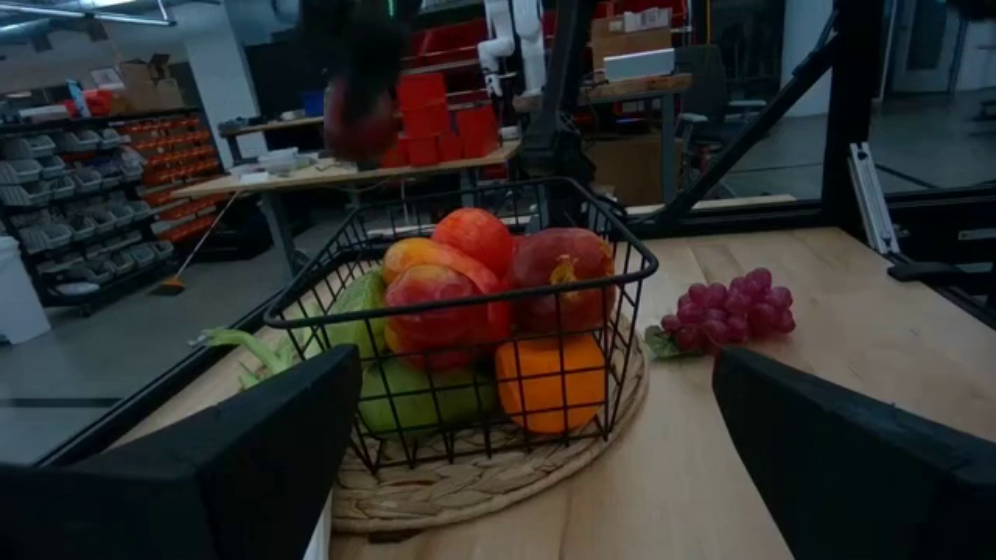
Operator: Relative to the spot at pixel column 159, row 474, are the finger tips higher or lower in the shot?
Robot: Higher.
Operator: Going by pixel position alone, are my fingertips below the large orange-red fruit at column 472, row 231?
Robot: Yes.
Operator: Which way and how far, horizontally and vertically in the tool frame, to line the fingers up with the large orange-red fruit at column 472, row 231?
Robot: 1.3 inches left and 1.5 inches down.
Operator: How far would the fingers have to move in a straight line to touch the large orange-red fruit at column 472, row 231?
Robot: Approximately 11.2 inches.
